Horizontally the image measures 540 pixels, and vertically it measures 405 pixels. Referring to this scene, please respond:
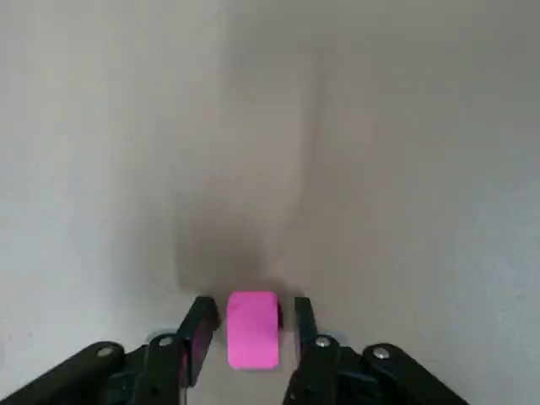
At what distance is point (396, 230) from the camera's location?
150mm

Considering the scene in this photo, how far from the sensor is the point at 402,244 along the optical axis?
0.151 m

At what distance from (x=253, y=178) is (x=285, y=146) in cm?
2.0

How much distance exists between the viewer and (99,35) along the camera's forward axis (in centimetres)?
13.7

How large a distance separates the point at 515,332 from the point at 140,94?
0.682 ft

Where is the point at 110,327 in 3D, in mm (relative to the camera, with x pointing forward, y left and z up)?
(161, 80, -60)

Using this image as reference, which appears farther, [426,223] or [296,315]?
[426,223]

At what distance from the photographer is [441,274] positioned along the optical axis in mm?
153

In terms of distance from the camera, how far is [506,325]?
0.157 m

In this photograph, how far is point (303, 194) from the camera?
0.148m

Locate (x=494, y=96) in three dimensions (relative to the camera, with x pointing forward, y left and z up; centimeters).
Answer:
(13.9, -9.6, 4.7)

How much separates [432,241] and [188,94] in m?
0.128

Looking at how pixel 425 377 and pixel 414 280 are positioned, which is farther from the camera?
pixel 414 280

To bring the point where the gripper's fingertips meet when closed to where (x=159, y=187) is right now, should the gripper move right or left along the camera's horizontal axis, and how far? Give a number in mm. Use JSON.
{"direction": "left", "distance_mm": 42}

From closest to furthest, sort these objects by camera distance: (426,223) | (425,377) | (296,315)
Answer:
(425,377), (296,315), (426,223)

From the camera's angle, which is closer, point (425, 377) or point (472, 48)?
point (425, 377)

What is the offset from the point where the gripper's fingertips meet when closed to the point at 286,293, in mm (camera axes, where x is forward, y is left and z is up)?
(0, -15, 10)

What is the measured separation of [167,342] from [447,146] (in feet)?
0.450

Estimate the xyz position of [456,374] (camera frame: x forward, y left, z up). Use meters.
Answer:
(0.162, -0.093, -0.084)

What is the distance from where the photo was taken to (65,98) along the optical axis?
0.142 metres

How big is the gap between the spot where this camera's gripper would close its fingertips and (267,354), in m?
0.019

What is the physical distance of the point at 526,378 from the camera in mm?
162

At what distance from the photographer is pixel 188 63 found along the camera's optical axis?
139mm

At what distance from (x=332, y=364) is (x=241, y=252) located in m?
0.071

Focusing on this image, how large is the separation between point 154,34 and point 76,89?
42mm

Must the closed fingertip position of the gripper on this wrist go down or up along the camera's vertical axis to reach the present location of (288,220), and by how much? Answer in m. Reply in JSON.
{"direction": "up", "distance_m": 0.045}

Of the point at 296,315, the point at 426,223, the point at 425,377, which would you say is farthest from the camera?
the point at 426,223
